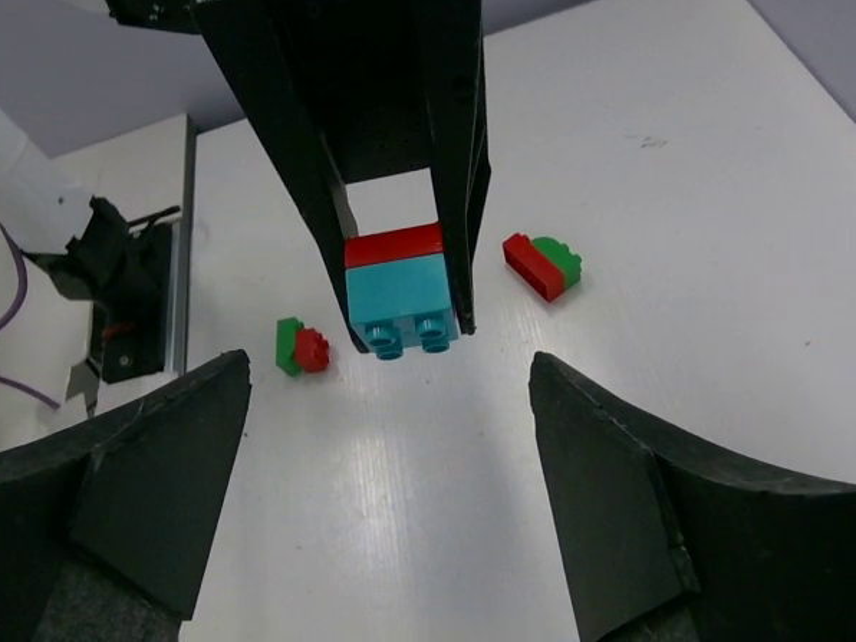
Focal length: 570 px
Horizontally, the gripper falls on this side of the green brick @ 550,247 in the photo: left
If the robot picked up the green brick @ 550,247, it would carry it to the blue brick @ 401,308 by moving it to the left in the frame.
the depth move for the green brick @ 550,247 to reach the blue brick @ 401,308, relative to the camera, is closer
